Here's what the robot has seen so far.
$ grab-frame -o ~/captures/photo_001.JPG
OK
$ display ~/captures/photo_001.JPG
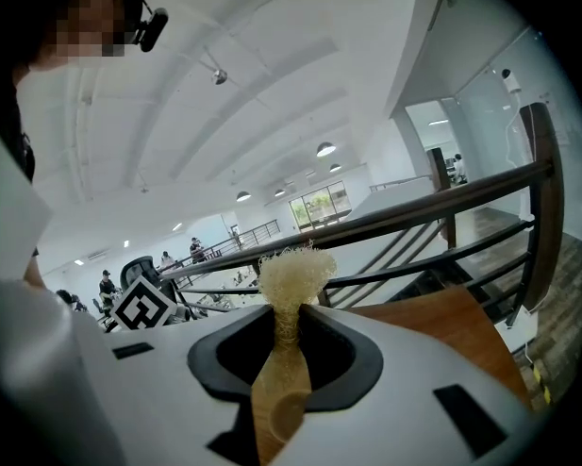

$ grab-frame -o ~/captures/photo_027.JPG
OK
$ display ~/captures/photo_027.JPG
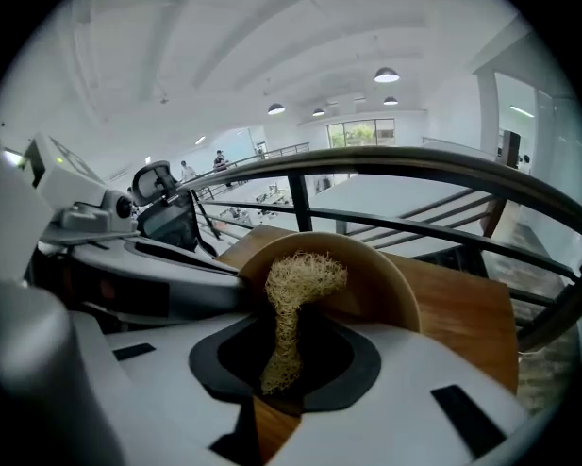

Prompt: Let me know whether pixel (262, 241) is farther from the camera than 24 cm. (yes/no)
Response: yes

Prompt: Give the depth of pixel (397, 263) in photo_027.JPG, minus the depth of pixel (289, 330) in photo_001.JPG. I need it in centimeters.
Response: 26 cm

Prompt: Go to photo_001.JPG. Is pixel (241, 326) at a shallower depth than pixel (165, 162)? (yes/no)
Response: yes

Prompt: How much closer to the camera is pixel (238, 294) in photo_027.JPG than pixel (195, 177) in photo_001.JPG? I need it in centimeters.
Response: 408 cm

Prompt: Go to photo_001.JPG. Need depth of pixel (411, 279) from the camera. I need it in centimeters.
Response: 155 cm

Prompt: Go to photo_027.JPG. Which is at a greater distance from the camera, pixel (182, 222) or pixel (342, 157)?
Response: pixel (182, 222)

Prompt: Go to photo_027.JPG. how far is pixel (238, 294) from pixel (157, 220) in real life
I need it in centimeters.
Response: 82 cm

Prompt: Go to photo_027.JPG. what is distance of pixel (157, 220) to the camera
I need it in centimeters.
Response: 57 cm

